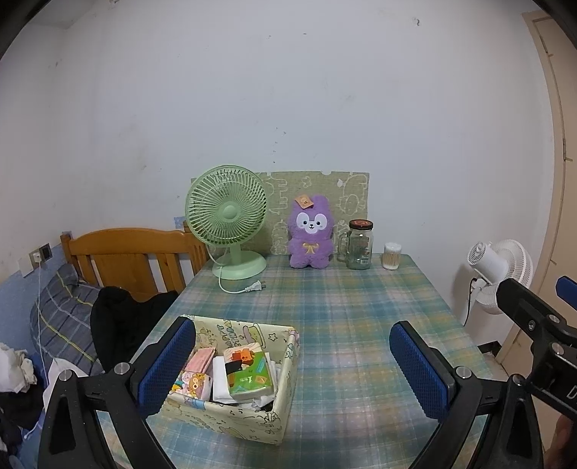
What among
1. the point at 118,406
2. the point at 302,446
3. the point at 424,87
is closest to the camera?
the point at 118,406

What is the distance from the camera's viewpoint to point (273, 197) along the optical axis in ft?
2.475

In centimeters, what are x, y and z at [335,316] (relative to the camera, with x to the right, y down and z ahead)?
(10.3, 17.9, 48.3)

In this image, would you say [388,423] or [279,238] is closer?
[388,423]

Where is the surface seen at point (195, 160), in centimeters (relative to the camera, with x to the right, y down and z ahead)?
(-31.3, -25.3, 72.3)

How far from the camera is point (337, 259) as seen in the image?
75.6 centimetres

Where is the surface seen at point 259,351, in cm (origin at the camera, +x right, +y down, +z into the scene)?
(-3.8, 15.4, 27.9)

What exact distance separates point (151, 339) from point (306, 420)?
361mm

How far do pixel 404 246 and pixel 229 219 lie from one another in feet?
1.992

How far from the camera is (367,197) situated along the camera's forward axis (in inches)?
28.82

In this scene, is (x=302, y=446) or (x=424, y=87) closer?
(x=302, y=446)

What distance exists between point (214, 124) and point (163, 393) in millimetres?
773

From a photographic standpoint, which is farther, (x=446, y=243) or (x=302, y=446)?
(x=446, y=243)

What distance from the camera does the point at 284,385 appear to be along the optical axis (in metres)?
0.229

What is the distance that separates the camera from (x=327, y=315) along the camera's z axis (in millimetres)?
490

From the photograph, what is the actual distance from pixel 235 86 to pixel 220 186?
1.237ft

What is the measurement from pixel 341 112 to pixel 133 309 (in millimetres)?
1048

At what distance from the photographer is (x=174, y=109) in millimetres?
664

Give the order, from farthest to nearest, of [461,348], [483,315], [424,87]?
[483,315] > [424,87] > [461,348]

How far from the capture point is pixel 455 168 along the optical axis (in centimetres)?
66.3

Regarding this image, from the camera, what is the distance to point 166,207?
0.781 meters

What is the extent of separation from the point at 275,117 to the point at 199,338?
63.9cm

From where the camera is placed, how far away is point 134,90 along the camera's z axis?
63.3 cm
